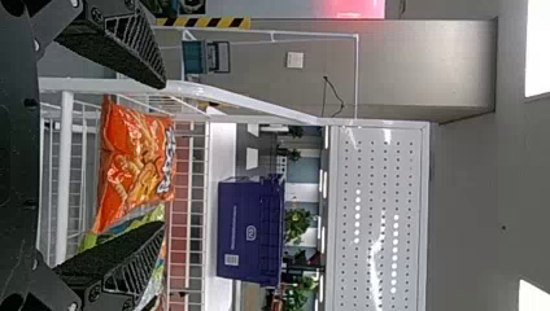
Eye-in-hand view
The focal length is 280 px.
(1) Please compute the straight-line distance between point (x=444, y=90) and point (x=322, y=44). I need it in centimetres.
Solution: Somewhere around 99.8 cm.
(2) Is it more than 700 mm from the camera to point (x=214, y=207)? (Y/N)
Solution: Y
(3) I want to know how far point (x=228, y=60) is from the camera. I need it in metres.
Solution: Close to 1.897 m.
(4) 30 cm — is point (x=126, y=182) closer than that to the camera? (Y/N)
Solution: N
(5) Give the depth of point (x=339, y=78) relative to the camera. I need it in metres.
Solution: That's 2.224 m.
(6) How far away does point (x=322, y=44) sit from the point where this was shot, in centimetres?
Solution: Point (x=322, y=44) sits about 222.6 cm away.
